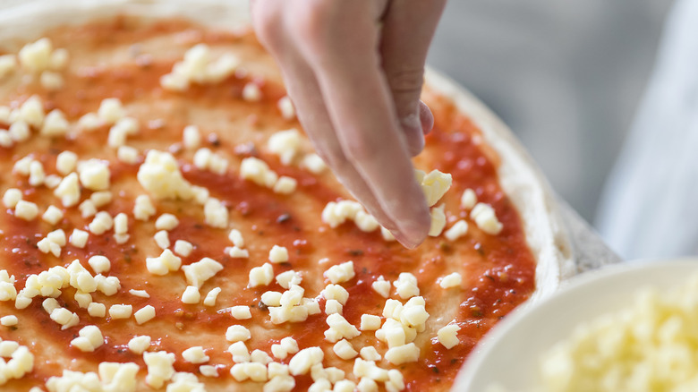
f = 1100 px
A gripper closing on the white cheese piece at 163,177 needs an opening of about 1.5 cm.
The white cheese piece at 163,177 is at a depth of 40.9 cm.
